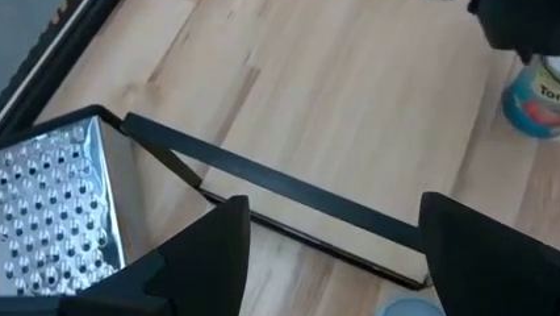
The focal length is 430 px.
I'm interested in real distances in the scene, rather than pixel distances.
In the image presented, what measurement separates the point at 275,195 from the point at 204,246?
0.934ft

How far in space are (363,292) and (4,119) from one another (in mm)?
408

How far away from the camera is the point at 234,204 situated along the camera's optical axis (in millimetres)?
99

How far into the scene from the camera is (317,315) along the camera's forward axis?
1.198 ft

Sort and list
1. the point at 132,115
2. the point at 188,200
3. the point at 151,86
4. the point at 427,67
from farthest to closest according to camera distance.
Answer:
the point at 151,86 → the point at 188,200 → the point at 427,67 → the point at 132,115

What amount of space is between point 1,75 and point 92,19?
4.564ft

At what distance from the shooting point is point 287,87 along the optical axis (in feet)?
1.30

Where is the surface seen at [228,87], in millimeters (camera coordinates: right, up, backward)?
(-55, 75, -453)

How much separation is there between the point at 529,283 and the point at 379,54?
35.5 cm

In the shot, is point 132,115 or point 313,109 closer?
point 132,115

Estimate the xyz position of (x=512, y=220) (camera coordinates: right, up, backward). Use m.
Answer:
(0.203, -0.055, -0.367)

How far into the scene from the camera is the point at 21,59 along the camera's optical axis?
5.315ft

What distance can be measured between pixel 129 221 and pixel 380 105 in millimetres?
243

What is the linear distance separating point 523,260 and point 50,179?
0.38 meters

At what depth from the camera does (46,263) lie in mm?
352

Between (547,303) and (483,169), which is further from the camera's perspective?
(483,169)

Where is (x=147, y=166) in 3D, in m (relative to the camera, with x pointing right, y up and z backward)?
(-0.133, -0.008, -0.435)

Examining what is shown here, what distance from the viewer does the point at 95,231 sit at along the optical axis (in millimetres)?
353

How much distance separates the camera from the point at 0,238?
36.2 cm

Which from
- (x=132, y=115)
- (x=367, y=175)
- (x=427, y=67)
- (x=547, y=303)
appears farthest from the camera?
(x=427, y=67)

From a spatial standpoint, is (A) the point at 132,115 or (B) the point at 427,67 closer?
(A) the point at 132,115

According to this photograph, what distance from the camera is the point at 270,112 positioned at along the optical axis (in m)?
0.39

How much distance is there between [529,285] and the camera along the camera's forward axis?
0.209 ft
